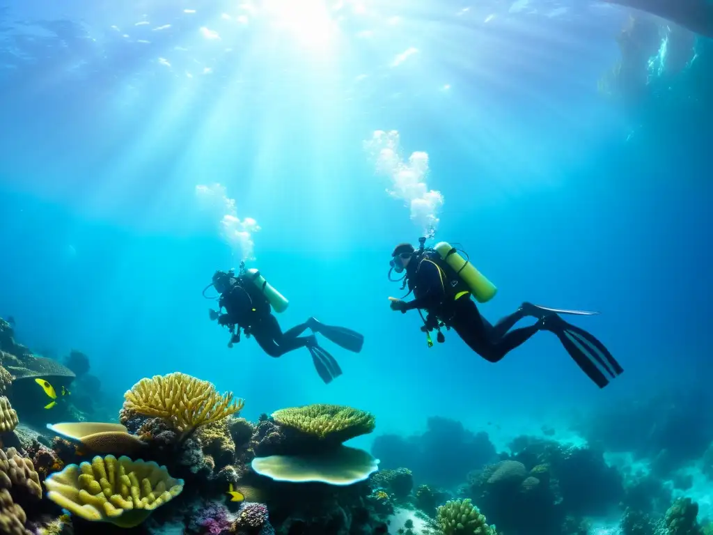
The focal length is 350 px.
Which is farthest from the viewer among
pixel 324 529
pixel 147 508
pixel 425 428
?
pixel 425 428

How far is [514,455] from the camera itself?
695 inches

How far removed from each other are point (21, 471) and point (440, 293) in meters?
5.88

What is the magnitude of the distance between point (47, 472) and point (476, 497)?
1307cm

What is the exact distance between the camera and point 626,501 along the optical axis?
14.5 meters

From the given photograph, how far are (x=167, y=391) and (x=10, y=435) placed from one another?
87.5 inches

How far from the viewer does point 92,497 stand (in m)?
2.99

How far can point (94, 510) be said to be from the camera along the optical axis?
2.87 metres

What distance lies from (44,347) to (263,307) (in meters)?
44.1

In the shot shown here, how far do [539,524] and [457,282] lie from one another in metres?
10.1

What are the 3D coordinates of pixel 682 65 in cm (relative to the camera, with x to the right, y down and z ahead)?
(2363, -1463, 2561)

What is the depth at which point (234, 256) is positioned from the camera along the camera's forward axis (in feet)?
221

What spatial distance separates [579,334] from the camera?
23.0 ft

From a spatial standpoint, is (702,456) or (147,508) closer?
(147,508)

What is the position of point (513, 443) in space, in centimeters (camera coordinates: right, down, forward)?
(1031, 1155, 2317)

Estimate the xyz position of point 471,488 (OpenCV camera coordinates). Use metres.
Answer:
(4.36, 8.41, 13.41)

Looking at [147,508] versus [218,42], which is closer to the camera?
[147,508]

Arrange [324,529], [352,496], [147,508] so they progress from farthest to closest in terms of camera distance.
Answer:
1. [352,496]
2. [324,529]
3. [147,508]

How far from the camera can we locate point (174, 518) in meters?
3.53

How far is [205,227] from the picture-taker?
7250 centimetres

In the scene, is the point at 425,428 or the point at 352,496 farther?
the point at 425,428

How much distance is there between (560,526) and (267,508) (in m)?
12.3

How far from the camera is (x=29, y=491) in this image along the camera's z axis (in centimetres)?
339
